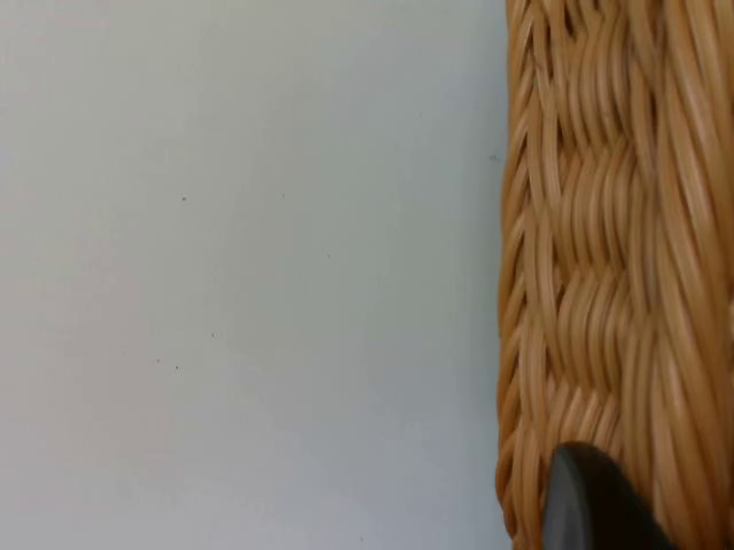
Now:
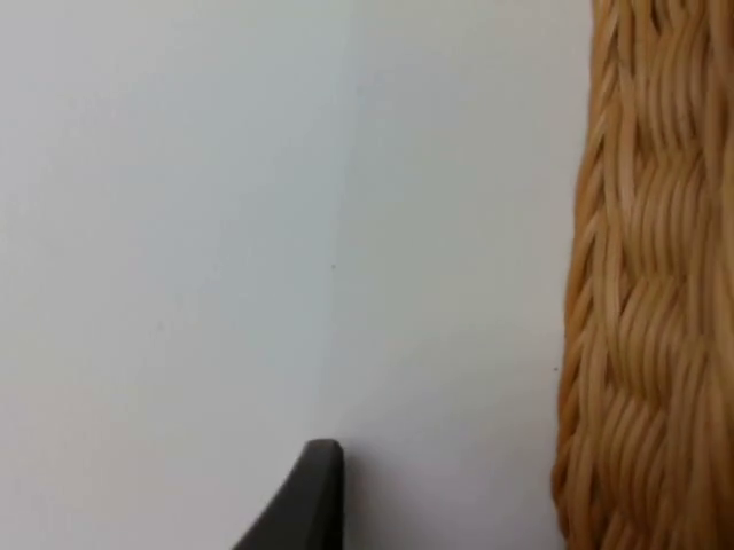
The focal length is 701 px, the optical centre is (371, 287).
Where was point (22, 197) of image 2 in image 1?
out of view
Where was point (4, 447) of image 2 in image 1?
out of view
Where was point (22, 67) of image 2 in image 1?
out of view
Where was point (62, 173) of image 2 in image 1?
out of view
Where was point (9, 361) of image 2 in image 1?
out of view
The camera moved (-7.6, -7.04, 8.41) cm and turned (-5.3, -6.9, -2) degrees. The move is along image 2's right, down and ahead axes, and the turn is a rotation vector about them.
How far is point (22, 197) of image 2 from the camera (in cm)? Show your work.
Match in image 1: out of view, so can't triangulate
Depth by eye ≈ 12.9 cm
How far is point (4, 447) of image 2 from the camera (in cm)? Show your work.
Match in image 1: out of view, so can't triangulate
Depth by eye ≈ 12.8 cm
